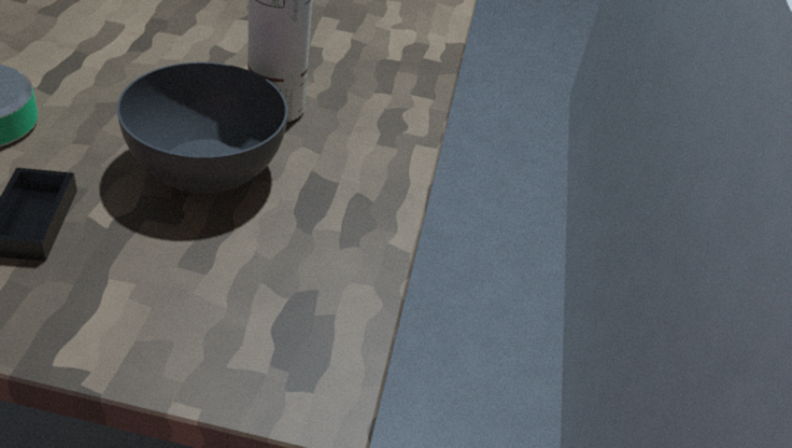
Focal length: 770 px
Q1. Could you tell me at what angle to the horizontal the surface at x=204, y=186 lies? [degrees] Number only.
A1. 61

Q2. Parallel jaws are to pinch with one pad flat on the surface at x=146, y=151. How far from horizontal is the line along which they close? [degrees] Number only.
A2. 3

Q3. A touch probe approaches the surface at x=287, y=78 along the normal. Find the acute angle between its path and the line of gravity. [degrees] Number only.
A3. 90

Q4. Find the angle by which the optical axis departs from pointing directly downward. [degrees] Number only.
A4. 48

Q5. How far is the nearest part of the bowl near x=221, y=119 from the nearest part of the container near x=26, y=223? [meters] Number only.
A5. 0.04

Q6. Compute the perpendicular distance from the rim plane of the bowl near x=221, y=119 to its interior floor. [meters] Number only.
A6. 0.06

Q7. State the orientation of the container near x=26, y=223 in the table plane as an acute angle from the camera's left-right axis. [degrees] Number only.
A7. 89

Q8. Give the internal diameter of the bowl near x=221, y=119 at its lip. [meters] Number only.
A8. 0.13

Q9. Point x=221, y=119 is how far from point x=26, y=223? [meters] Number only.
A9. 0.18

